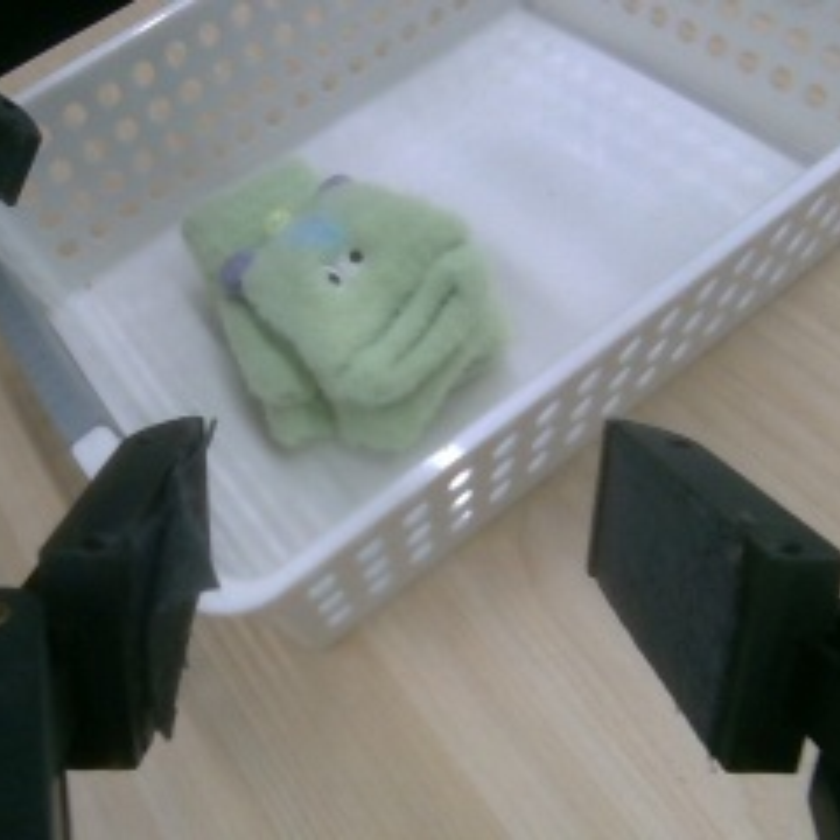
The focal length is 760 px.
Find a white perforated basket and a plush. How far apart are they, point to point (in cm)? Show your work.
White perforated basket: pixel (659, 145), depth ~ 30.8 cm
Plush: pixel (344, 271), depth ~ 24.4 cm
Offset across the image ~ 14.4 cm
Depth offset = 30.8 - 24.4 = 6.4 cm
Straight-line distance = sqrt(offset across the image**2 + depth offset**2) = sqrt(14.4**2 + 6.4**2) = 15.8 cm
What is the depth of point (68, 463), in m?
0.286
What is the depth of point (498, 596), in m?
0.233
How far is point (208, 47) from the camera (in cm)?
29.3
